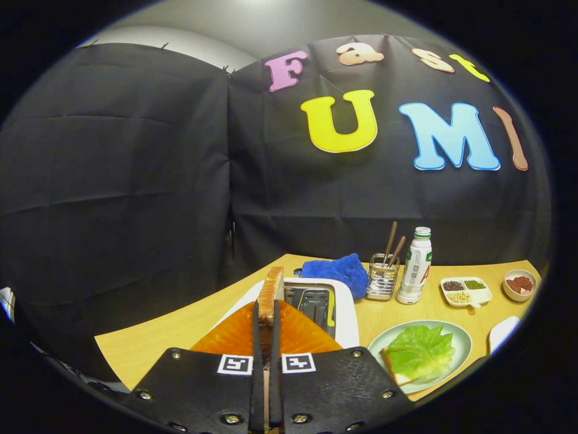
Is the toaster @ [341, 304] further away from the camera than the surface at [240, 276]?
No
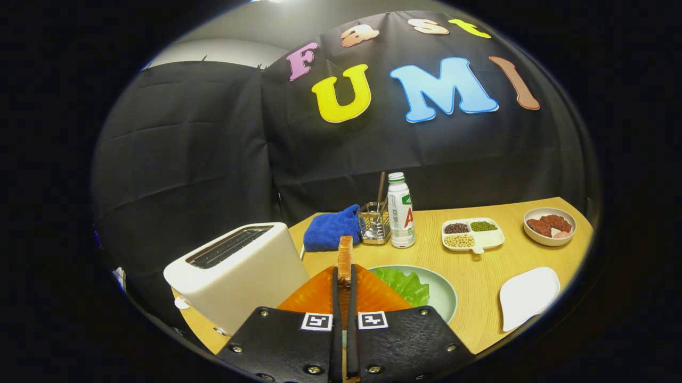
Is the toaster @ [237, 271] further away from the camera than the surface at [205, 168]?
No
